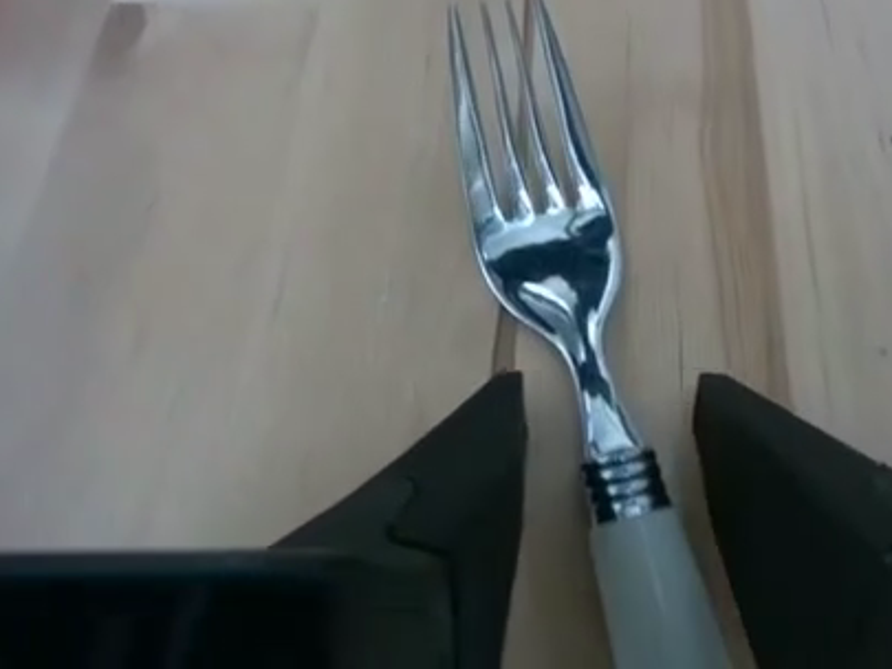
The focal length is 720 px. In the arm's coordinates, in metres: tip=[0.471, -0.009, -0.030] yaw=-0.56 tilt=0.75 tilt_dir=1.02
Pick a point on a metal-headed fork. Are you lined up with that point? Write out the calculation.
Metal-headed fork: pixel (545, 236)
Spot straight below the gripper: (613, 403)
Gap right in the picture ≈ -0.010 m
Gap up in the picture ≈ 0.015 m
Picture right, in the arm's axes = (cos(yaw), sin(yaw)) = (cos(-0.56), sin(-0.56)) = (0.847, -0.531)
Picture up, in the arm's axes = (-sin(yaw), cos(yaw)) = (0.531, 0.847)
Move = gap right × picture right + gap up × picture up = -0.010 × (0.847, -0.531) + 0.015 × (0.531, 0.847) = (-0.001, 0.018) m
Target = tip + move = (0.471, -0.009) + (-0.001, 0.018) = (0.470, 0.009) m
Length of the move = √((-0.001)² + 0.018²) = 0.018 m
Lined up (within 0.02 m)? 0.018 < 0.02, so yes
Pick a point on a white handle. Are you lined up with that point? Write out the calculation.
White handle: pixel (661, 623)
Spot straight below the gripper: (613, 403)
Gap right in the picture ≈ 0.002 m
Gap up in the picture ≈ -0.029 m
Picture right, in the arm's axes = (cos(yaw), sin(yaw)) = (cos(-0.56), sin(-0.56)) = (0.847, -0.531)
Picture up, in the arm's axes = (-sin(yaw), cos(yaw)) = (0.531, 0.847)
Move = gap right × picture right + gap up × picture up = 0.002 × (0.847, -0.531) + (-0.029) × (0.531, 0.847) = (-0.014, -0.026) m
Target = tip + move = (0.471, -0.009) + (-0.014, -0.026) = (0.457, -0.035) m
Length of the move = √((-0.014)² + (-0.026)²) = 0.030 m
Lined up (within 0.02 m)? 0.030 ≥ 0.02, so no
